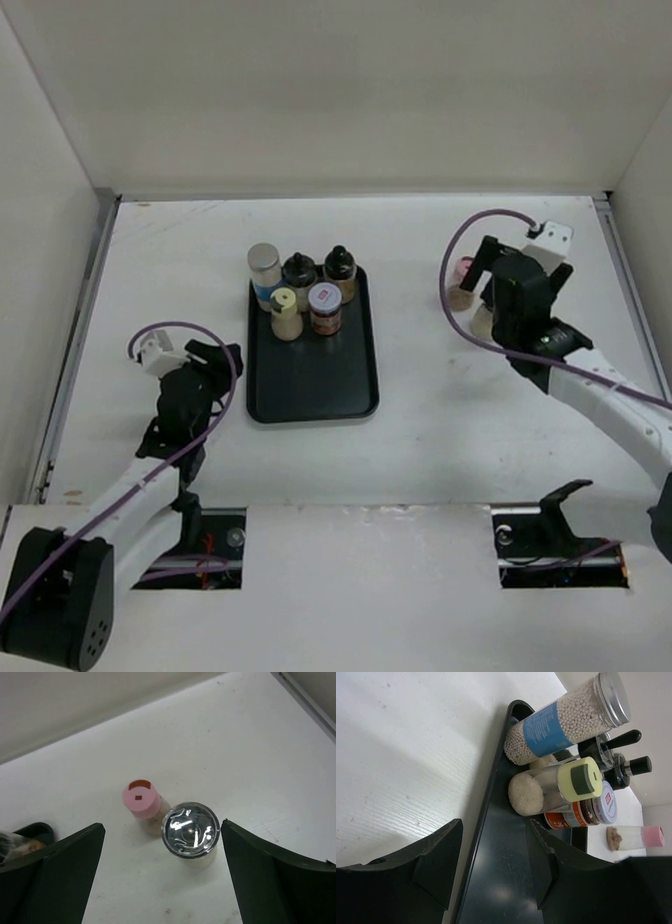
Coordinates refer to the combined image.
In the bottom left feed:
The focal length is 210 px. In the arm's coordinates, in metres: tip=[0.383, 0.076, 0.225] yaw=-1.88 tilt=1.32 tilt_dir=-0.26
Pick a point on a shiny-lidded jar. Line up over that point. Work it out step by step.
Shiny-lidded jar: at (190, 829)
Where the gripper would land: (179, 849)
Gap right in the picture ≈ 0.012 m
Gap up in the picture ≈ 0.019 m
Picture right, in the arm's axes = (cos(yaw), sin(yaw)) = (cos(-1.88), sin(-1.88)) = (-0.304, -0.953)
Picture up, in the arm's axes = (-sin(yaw), cos(yaw)) = (0.953, -0.304)
Move = gap right · picture right + gap up · picture up = 0.012 · (-0.304, -0.953) + 0.019 · (0.953, -0.304) = (0.014, -0.017) m
New position = tip + move = (0.383, 0.076) + (0.014, -0.017) = (0.397, 0.059) m
Length of the move = √(0.014² + (-0.017)²) = 0.022 m
Lined up before moving (within 0.02 m)? 0.022 ≥ 0.02, so no
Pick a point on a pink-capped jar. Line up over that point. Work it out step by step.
Pink-capped jar: at (140, 799)
Where the gripper would land: (179, 849)
Gap right in the picture ≈ -0.052 m
Gap up in the picture ≈ 0.071 m
Picture right, in the arm's axes = (cos(yaw), sin(yaw)) = (cos(-1.88), sin(-1.88)) = (-0.304, -0.953)
Picture up, in the arm's axes = (-sin(yaw), cos(yaw)) = (0.953, -0.304)
Move = gap right · picture right + gap up · picture up = -0.052 · (-0.304, -0.953) + 0.071 · (0.953, -0.304) = (0.083, 0.028) m
New position = tip + move = (0.383, 0.076) + (0.083, 0.028) = (0.466, 0.104) m
Length of the move = √(0.083² + 0.028²) = 0.088 m
Lined up before moving (within 0.02 m)? 0.088 ≥ 0.02, so no
